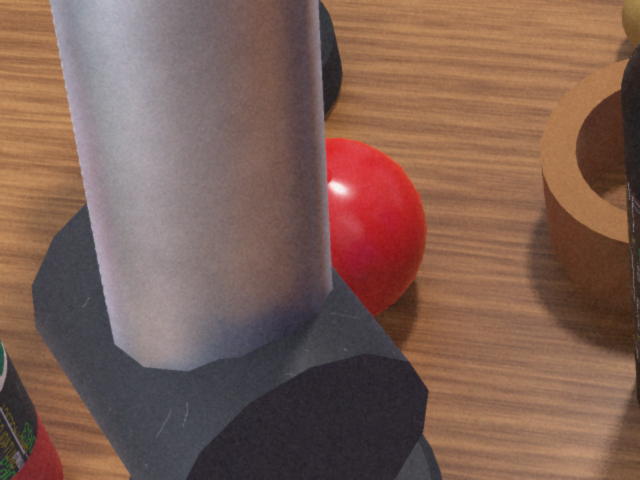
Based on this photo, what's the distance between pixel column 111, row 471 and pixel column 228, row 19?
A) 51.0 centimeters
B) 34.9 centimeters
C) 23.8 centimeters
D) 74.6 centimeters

B)

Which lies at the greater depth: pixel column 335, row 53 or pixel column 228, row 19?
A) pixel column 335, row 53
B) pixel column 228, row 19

A)

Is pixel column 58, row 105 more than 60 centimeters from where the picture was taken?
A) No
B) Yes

B)

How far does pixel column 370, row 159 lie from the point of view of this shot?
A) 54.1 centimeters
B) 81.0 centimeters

B)

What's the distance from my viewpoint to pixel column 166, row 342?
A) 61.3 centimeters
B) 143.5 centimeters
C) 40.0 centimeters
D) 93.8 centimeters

A)

